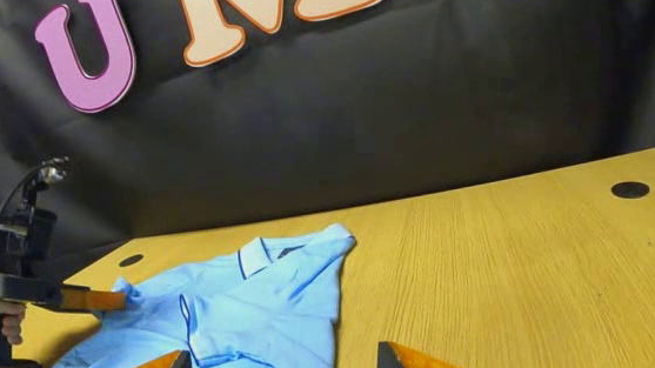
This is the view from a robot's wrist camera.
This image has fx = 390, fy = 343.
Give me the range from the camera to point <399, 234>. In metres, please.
0.479 m
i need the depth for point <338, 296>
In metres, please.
0.363 m
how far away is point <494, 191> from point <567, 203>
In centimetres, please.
12.7 cm
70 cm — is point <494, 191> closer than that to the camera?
Yes
